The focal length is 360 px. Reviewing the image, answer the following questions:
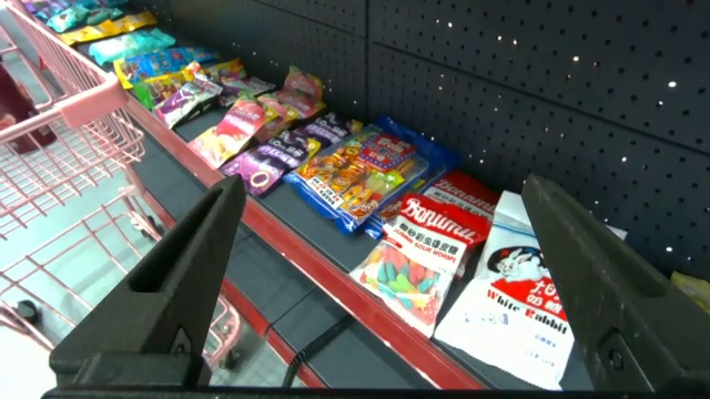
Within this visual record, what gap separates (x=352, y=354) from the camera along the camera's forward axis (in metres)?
0.82

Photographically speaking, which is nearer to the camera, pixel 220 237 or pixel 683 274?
pixel 220 237

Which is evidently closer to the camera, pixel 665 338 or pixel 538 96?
pixel 665 338

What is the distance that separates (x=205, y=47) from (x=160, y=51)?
5.98 inches

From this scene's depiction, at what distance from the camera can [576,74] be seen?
43.3 centimetres

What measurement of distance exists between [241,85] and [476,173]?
56.9cm

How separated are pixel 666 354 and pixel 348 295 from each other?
16.42 inches

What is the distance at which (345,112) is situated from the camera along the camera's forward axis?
2.523ft

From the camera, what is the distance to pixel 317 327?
86.0cm

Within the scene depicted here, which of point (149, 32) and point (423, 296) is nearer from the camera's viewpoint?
point (423, 296)

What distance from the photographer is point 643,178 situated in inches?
17.45

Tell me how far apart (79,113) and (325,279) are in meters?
0.34

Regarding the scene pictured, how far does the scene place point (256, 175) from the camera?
0.59 m

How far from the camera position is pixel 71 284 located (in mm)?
1065

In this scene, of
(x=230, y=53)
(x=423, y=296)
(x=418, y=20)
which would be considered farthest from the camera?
(x=230, y=53)

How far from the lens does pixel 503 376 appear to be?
37.9 centimetres

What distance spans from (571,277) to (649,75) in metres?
0.41

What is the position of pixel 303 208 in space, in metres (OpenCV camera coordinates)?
(-0.077, 0.014, 0.553)

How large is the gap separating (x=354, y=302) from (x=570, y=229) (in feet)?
1.28

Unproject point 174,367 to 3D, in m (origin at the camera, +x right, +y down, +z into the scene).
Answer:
(-0.031, 0.029, 0.064)

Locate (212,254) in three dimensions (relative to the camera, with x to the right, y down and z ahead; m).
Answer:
(-0.039, 0.015, 0.102)

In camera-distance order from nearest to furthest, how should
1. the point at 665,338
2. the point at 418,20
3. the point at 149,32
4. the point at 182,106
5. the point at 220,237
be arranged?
1. the point at 665,338
2. the point at 220,237
3. the point at 418,20
4. the point at 182,106
5. the point at 149,32

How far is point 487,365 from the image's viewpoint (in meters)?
0.39
